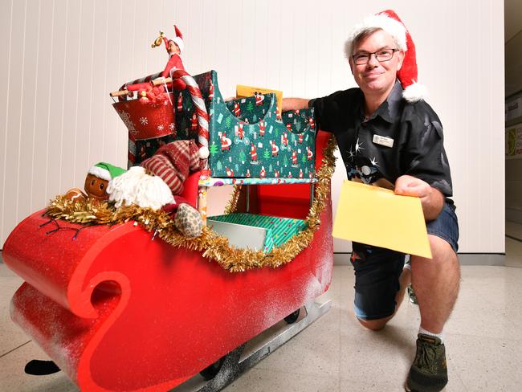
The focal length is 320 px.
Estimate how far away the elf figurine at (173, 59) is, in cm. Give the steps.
Endpoints: (162, 31), (163, 84)
Actual span ≈ 14.2 cm
Span in pixels = √((163 − 162)² + (84 − 31)²) = 53 px
Depth = focal length × actual span ÷ span in pixels = 320 × 14.2 ÷ 53 = 85.7 cm
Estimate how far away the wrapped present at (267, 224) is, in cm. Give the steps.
Endpoints: (207, 218), (303, 229)
Actual span ≈ 31.6 cm
Span in pixels = √((303 − 207)² + (229 − 218)²) = 97 px
Depth = focal length × actual span ÷ span in pixels = 320 × 31.6 ÷ 97 = 104.2 cm
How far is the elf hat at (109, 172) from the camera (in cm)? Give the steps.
Endpoints: (87, 172), (126, 170)
Actual span ≈ 8.0 cm
Span in pixels = √((126 − 87)² + (172 − 170)²) = 39 px
Depth = focal length × actual span ÷ span in pixels = 320 × 8.0 ÷ 39 = 65.6 cm
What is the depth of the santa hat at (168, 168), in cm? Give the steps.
Endpoints: (193, 140), (160, 178)
Actual span ≈ 10.5 cm
Span in pixels = √((193 − 160)² + (178 − 140)²) = 50 px
Depth = focal length × actual span ÷ span in pixels = 320 × 10.5 ÷ 50 = 67.2 cm
